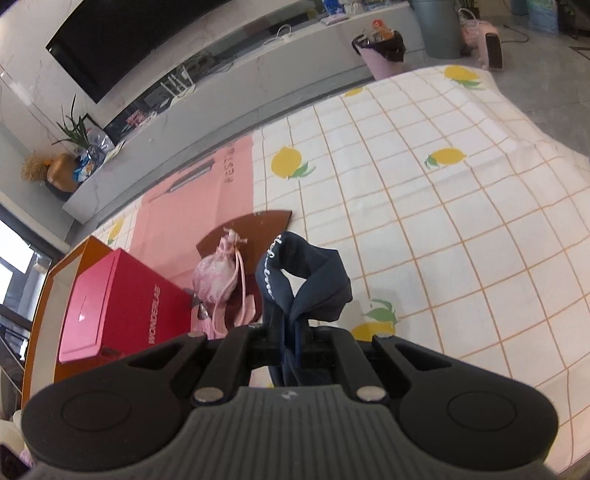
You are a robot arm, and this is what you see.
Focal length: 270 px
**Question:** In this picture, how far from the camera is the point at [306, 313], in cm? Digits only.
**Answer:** 11.4

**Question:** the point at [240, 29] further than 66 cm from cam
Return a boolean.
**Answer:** true

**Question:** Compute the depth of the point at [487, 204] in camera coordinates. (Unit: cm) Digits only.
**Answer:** 21.3

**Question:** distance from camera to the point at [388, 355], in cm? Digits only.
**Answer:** 7.4

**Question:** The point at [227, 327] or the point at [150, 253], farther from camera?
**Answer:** point at [150, 253]

